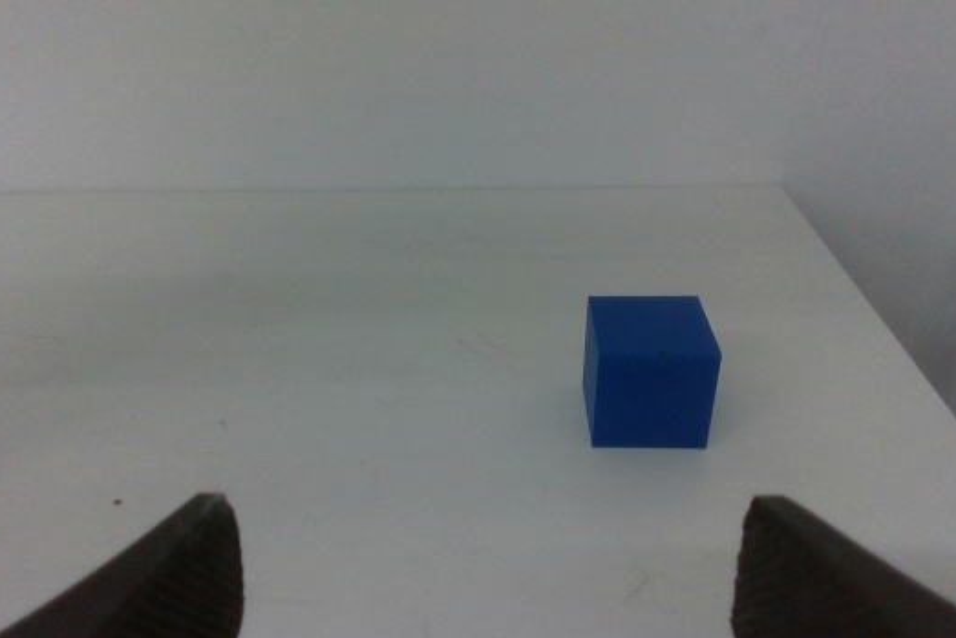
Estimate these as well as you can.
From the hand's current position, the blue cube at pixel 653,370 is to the right.
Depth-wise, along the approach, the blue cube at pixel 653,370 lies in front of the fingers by 22.3 centimeters.
